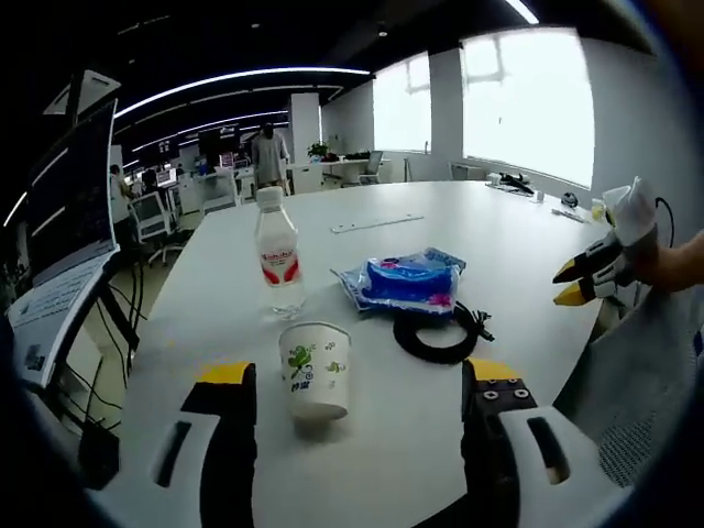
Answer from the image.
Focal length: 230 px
**does the camera sit more than 2 meters from the table @ (x=440, y=210)**
no

**does point (x=386, y=80) exceed 2 meters in distance from the camera**
yes

**the depth at point (x=265, y=152) in m? No need to be exact.**
2.4 meters

